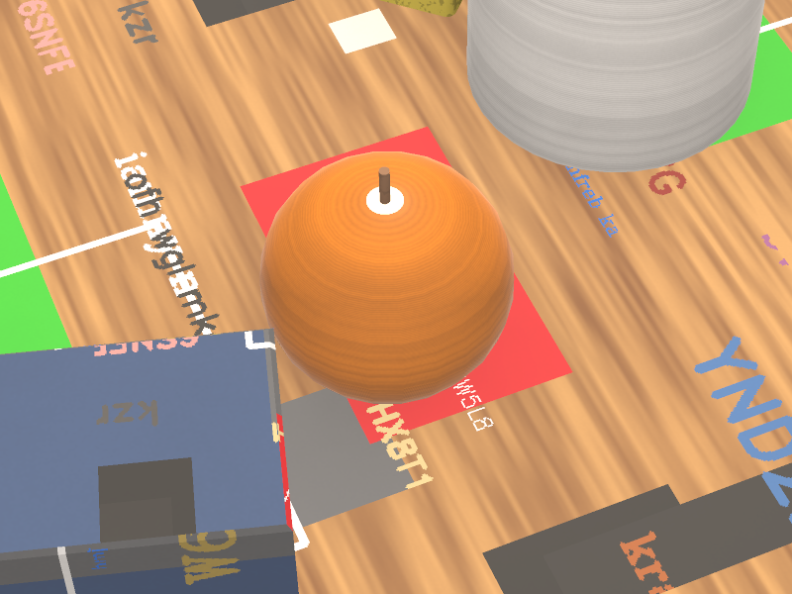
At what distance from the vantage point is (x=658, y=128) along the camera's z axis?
572mm

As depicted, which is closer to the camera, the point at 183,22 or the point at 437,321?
the point at 437,321

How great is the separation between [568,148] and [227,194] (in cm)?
9.2

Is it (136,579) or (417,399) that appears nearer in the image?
(136,579)

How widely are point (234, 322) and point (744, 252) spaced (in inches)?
5.25

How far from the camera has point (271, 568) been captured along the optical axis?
1.057 ft

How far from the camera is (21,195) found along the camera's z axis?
1.907 ft

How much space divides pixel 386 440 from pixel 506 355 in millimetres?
39

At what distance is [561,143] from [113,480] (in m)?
0.281

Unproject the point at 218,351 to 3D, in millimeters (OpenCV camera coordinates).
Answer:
(-27, 8, 334)

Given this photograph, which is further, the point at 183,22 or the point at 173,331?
the point at 183,22

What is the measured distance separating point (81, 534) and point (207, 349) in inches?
1.45

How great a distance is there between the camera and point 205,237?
1.875 feet

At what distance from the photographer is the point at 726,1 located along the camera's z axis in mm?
546

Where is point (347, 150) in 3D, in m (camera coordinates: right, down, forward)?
(-0.013, -0.039, 0.590)

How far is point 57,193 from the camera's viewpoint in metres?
0.582

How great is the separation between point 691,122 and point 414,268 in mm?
115

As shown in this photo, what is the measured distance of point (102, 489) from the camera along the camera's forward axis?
0.319m

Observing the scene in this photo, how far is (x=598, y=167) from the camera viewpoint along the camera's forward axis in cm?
58.3

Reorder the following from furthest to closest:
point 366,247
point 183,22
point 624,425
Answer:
point 183,22, point 624,425, point 366,247

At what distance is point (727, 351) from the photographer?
21.48 inches

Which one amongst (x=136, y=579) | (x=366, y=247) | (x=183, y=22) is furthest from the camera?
(x=183, y=22)

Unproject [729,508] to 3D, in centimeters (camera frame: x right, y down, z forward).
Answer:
(7.9, 5.0, 51.7)
